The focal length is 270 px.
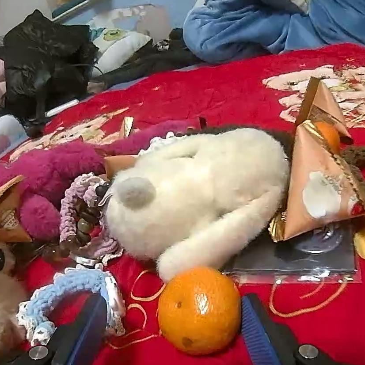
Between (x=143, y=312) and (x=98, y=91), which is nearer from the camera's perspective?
(x=143, y=312)

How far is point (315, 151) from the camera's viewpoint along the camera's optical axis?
0.409 feet

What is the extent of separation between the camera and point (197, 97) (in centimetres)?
45.8

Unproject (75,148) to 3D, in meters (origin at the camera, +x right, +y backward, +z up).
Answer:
(-0.097, -0.237, 0.034)

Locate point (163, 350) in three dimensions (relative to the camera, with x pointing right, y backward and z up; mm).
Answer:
(-8, -107, -77)

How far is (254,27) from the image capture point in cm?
69.6

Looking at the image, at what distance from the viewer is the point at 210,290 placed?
102 mm

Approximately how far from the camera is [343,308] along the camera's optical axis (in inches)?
3.61

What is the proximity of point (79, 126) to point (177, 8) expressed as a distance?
93.2 centimetres

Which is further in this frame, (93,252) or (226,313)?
(93,252)

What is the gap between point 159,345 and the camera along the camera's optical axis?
0.362ft

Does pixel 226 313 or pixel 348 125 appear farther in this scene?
pixel 348 125

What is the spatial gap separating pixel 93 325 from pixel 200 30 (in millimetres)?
842

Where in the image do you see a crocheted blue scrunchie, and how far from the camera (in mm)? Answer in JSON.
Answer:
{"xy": [72, 296], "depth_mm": 144}

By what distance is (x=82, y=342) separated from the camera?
72 mm

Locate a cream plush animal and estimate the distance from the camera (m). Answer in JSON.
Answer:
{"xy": [208, 189], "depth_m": 0.133}

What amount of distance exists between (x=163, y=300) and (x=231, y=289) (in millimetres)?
30

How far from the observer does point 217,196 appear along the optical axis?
0.434 ft

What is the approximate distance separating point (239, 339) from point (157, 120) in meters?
0.354
